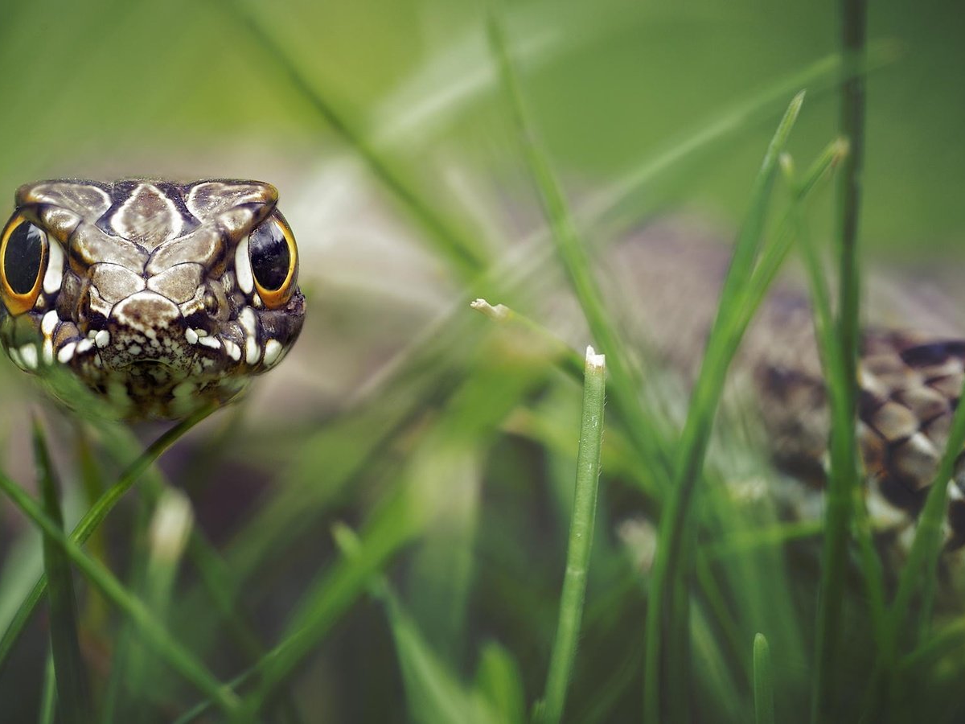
is the cut grass stem at column 576, row 542 more distant from the lens than the surface at column 521, row 618
Reply YES or NO.
NO

is the surface at column 774, row 505 more distant from the lens than the surface at column 158, row 221
Reply YES or NO.
YES

I need the actual distance from the surface at column 521, row 618 to the cut grass stem at column 576, row 542, not the on-screen one.
That's roughly 3.3 cm.

I'm wondering how far the surface at column 47, row 298 is from the blurred grass blade at column 578, row 262.
Close to 3.9 cm.

Kindly provide the distance between the surface at column 774, row 505 and the surface at column 158, row 221.
Best guess: 5.7 cm.

Please tell me the depth of the blurred grass blade at column 578, row 262 as seen from the camera.
I'd say 7.6 cm.

Camera-to-surface at column 47, row 298 range?
6.2 cm from the camera.

